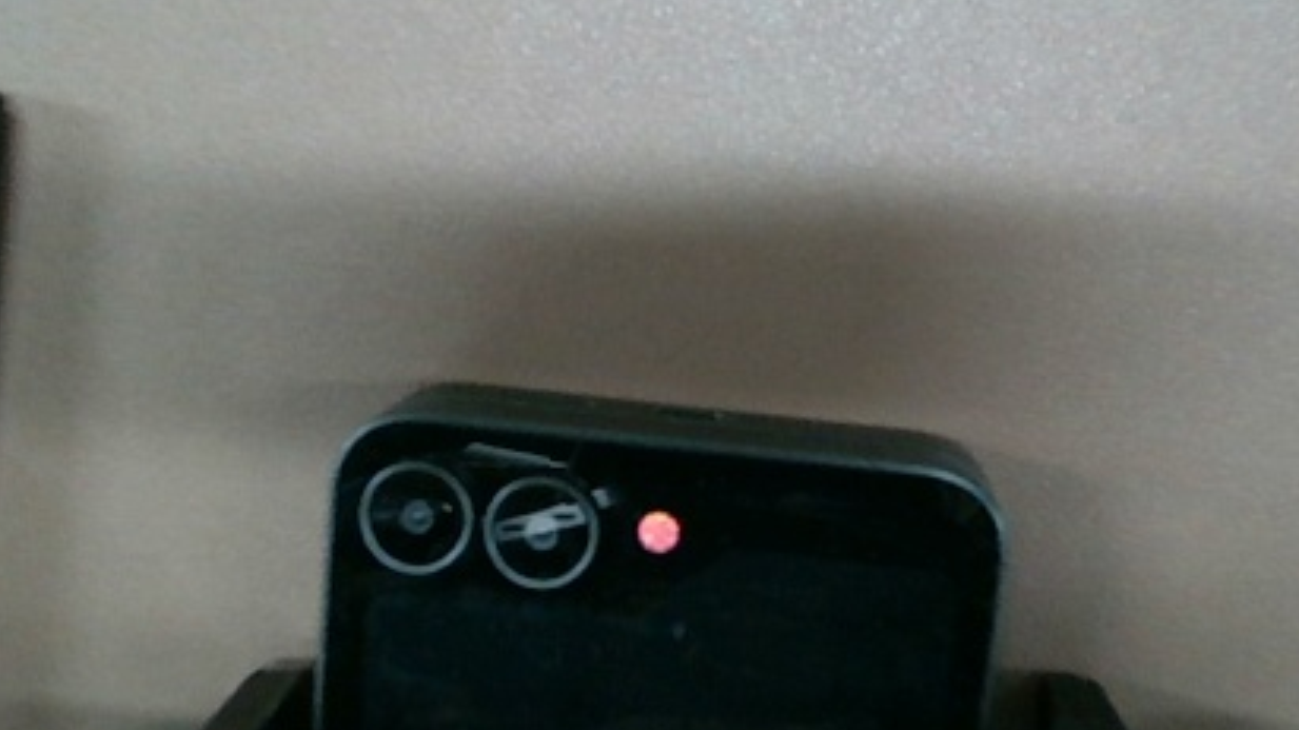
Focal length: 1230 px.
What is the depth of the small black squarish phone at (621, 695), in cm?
12.8
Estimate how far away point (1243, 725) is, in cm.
14.1
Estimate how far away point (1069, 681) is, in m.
0.143
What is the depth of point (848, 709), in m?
0.126
